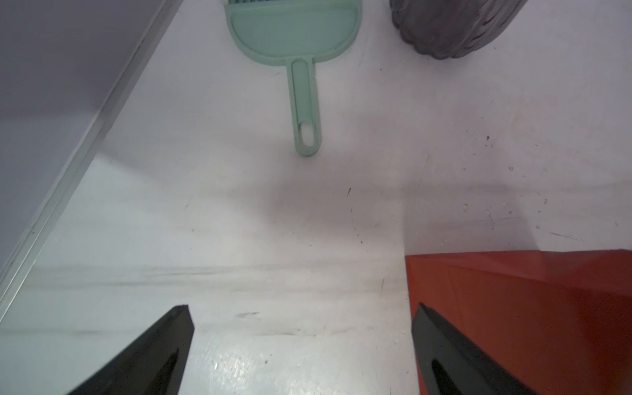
To point right at the green hand brush @ (293, 33), I need to shift 1.5 centimeters to the left and 11.9 centimeters up.
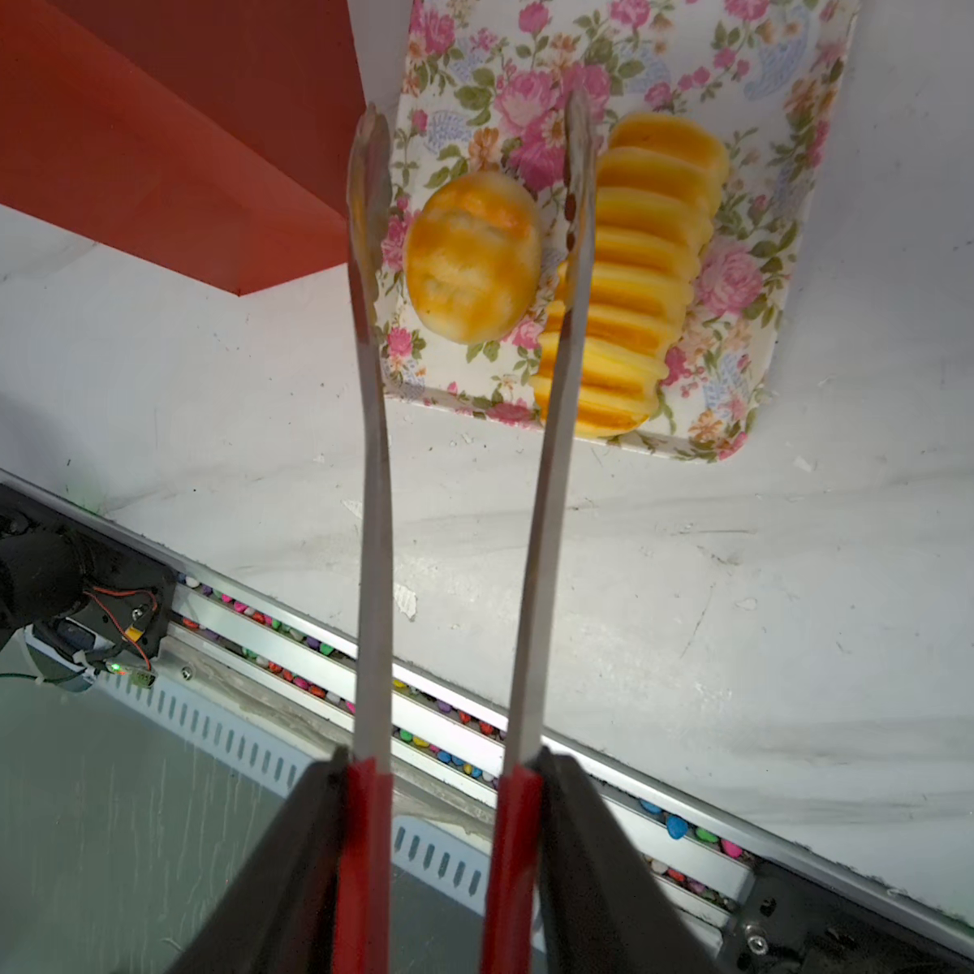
To point right at the smooth floral tray @ (799, 127), I need to shift 17.2 centimeters to the right and 11.1 centimeters up.
